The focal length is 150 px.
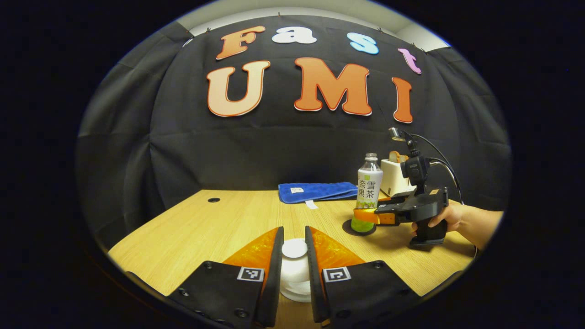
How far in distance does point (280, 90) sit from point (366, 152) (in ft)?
1.609

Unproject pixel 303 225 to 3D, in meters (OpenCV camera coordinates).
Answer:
(0.030, 0.192, 0.388)

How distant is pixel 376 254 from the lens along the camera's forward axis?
22.0 cm

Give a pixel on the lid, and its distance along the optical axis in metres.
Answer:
(294, 248), 0.104 metres

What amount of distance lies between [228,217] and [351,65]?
89.6cm

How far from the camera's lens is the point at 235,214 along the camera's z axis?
0.449m

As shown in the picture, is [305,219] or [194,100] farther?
[194,100]

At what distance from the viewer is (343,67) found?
50.6 cm

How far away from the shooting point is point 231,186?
2.203 ft

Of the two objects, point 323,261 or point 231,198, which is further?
point 231,198

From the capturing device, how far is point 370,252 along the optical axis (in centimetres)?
23.4

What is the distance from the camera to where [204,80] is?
48.7 cm

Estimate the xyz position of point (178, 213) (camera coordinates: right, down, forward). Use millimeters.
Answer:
(-416, 190, 386)

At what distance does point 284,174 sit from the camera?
658mm

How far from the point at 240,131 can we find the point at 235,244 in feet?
1.616

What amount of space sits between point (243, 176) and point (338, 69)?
0.730 m

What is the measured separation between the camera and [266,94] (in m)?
0.541

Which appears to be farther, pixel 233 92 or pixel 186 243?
pixel 233 92

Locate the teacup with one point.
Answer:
(296, 285)
